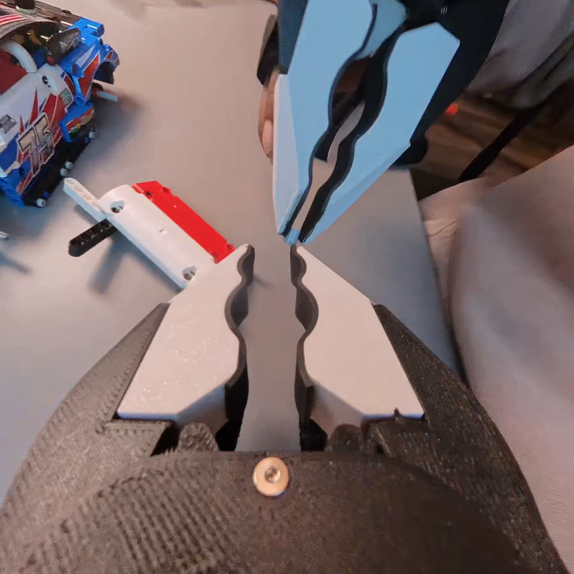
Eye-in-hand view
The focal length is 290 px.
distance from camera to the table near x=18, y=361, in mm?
About 143 mm from the camera.

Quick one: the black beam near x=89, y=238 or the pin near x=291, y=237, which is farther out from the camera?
the black beam

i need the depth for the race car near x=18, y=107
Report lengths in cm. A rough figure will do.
The depth is 17 cm.

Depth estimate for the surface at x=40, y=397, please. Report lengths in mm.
139 mm, roughly.

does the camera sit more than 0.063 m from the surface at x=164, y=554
no

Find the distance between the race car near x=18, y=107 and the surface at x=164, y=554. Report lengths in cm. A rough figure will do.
It comes to 24 cm.

